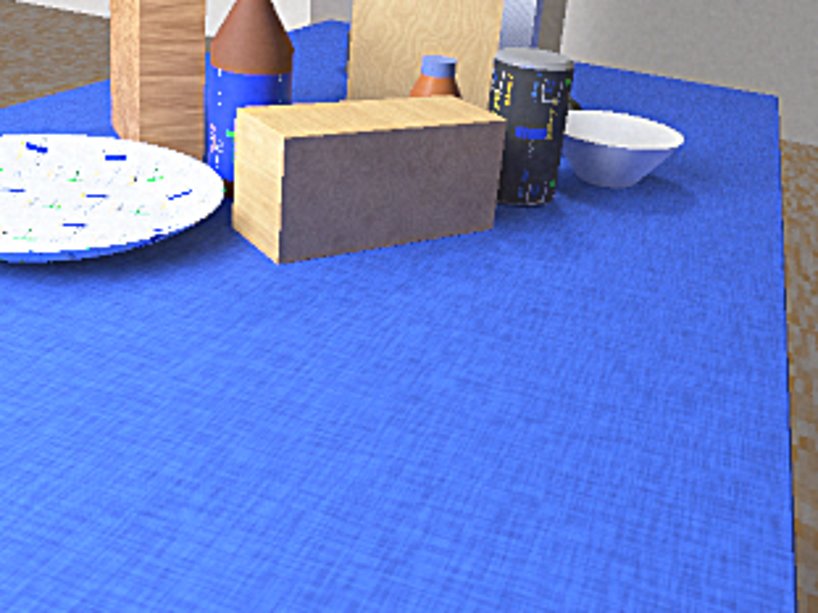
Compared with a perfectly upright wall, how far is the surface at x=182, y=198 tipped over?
63 deg
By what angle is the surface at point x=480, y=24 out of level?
90 deg
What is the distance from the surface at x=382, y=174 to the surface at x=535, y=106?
0.16 metres
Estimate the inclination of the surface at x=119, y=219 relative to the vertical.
90 deg
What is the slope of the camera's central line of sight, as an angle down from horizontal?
26 deg
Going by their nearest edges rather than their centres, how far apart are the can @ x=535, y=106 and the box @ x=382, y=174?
0.04 metres
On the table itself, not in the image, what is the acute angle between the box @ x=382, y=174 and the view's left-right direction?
34 deg
